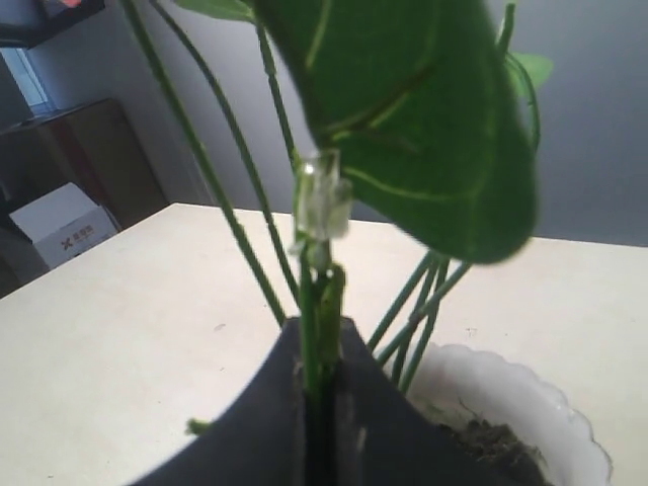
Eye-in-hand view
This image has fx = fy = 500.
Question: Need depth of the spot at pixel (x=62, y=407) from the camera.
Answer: 358 millimetres

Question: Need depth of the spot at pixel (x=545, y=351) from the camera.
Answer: 272 millimetres

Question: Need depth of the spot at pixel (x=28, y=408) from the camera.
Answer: 368 millimetres

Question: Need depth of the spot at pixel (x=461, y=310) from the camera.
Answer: 322 millimetres

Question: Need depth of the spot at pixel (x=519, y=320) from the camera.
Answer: 299 millimetres

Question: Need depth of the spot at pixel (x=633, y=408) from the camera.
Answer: 228 millimetres

